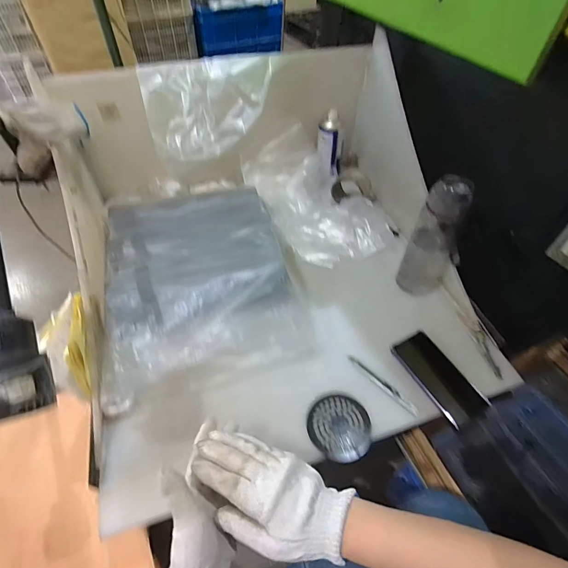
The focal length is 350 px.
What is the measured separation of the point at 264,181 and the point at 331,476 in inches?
29.02

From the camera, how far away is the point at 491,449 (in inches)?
24.77

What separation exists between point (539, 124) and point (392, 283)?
0.36 metres

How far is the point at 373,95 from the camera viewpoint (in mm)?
770

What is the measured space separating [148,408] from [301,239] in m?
0.44

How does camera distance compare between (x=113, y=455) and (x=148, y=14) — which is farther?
(x=148, y=14)

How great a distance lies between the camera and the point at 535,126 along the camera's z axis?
0.59 meters

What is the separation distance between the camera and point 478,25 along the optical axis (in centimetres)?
52.6

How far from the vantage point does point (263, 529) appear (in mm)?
346

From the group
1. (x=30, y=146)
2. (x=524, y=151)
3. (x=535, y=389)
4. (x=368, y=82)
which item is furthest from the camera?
(x=368, y=82)

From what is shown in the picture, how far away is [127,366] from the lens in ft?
1.64

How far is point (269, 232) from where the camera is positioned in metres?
0.67

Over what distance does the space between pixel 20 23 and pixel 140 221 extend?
1.63 m

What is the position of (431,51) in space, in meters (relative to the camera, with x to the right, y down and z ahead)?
(0.262, -0.412, 0.616)

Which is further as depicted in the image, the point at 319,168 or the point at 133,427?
the point at 319,168

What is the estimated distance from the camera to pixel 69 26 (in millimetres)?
1573

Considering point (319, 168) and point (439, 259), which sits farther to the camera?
point (319, 168)

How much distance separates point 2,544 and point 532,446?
1024 mm

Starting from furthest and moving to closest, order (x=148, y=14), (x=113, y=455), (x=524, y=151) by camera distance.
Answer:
(x=148, y=14)
(x=524, y=151)
(x=113, y=455)

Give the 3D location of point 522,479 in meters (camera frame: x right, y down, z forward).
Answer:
(0.418, 0.343, 0.610)

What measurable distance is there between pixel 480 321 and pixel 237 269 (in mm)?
444

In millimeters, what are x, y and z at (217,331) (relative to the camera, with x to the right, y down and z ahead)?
(-98, 70, 513)

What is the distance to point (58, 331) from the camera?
0.50 metres
